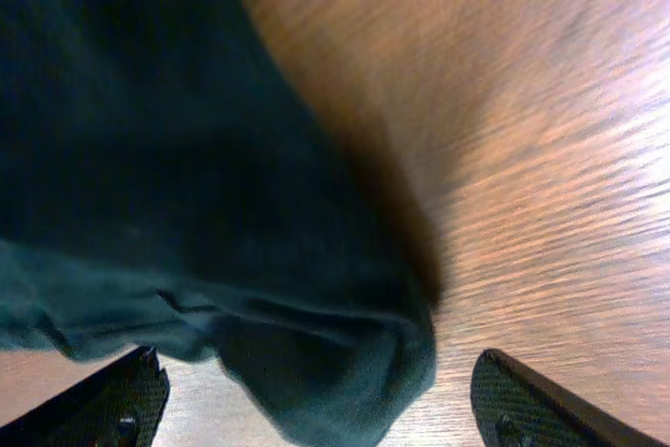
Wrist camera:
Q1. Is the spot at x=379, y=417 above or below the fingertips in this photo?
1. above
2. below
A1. 2

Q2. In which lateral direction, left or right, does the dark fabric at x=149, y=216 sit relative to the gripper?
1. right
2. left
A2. 2

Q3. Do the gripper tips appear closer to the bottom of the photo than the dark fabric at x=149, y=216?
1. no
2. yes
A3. 2

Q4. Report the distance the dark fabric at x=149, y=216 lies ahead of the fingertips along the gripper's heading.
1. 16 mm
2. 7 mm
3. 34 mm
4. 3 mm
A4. 3

